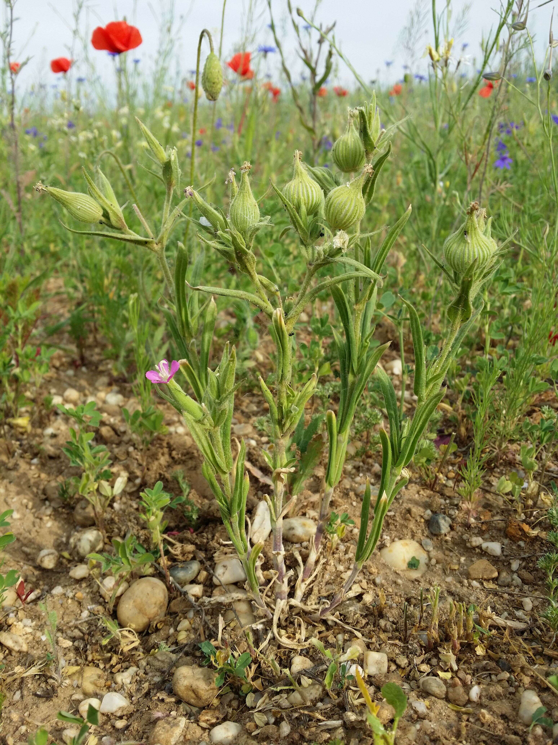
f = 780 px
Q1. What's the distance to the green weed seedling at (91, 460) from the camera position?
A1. From the lens, the green weed seedling at (91, 460) is about 36.2 centimetres away.

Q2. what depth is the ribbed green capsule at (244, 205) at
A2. Seen from the camera, the ribbed green capsule at (244, 205) lies at a depth of 25.2 centimetres.

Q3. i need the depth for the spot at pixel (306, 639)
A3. The distance between the lens and the spot at pixel (306, 639) is 31.6 centimetres.

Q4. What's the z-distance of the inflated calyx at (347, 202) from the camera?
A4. The range from the camera to the inflated calyx at (347, 202) is 25.2 centimetres.

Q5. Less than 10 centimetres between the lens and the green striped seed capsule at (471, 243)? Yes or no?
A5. no

